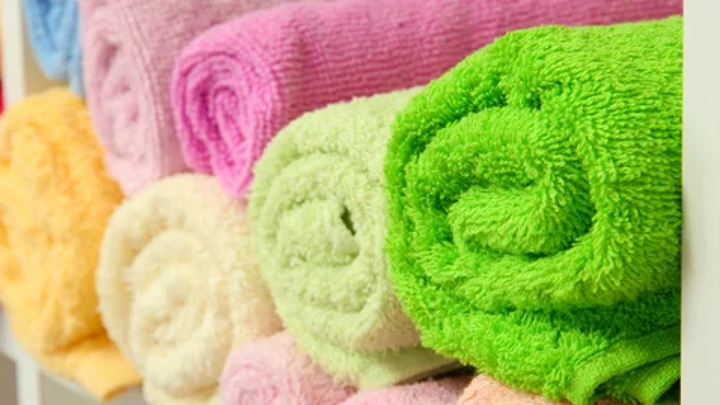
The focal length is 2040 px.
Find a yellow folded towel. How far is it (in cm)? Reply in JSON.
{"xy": [51, 237], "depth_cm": 105.3}
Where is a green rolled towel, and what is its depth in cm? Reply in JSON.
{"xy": [547, 211], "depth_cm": 73.1}
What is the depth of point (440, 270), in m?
0.783
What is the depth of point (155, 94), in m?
0.962
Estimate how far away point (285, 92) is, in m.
0.894
